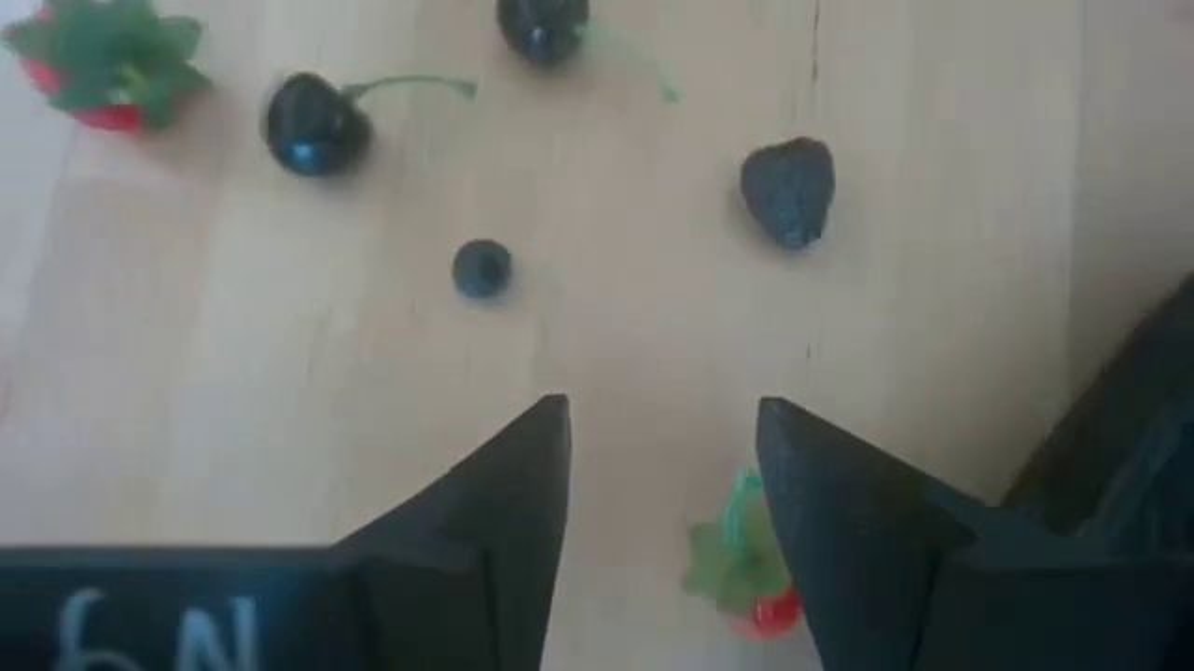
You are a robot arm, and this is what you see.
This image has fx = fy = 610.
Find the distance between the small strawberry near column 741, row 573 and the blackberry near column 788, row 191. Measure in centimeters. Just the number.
9.5
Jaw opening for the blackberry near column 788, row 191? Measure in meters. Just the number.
0.022
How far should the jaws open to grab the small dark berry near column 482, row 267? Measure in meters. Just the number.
0.015
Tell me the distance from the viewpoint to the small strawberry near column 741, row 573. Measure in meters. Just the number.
0.150
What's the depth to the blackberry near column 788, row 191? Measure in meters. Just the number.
0.150
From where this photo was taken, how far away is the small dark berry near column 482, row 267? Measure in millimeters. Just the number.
156
